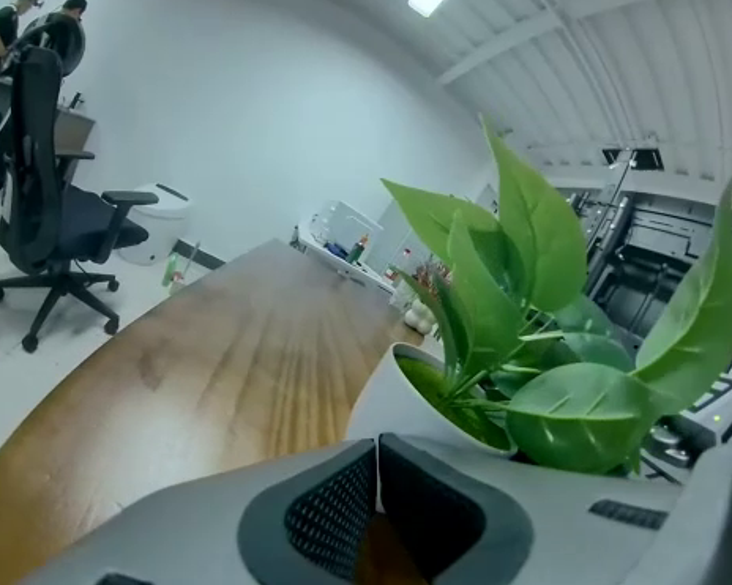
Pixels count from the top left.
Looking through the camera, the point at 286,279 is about 0.4 metres away.
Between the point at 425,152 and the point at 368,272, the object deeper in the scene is the point at 425,152.
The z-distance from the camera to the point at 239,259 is 0.4 metres.
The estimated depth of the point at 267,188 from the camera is 1.8 metres.
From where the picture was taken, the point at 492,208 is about 2.1 metres away.
